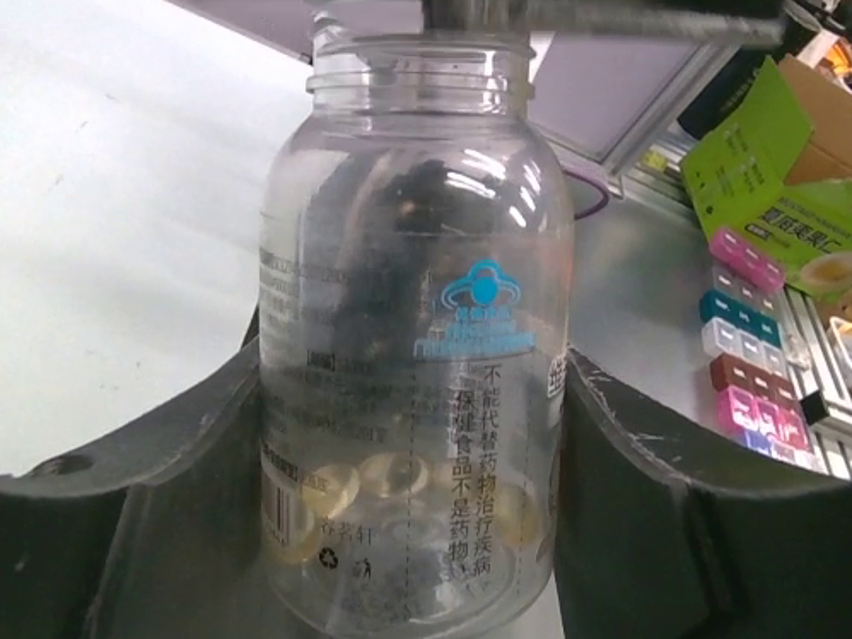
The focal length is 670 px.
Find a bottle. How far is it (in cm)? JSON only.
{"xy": [419, 211], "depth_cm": 9.0}
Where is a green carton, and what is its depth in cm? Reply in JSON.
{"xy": [770, 175], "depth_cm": 73.6}
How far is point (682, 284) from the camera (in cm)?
73.1
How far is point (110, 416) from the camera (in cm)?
39.2
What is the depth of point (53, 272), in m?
0.435
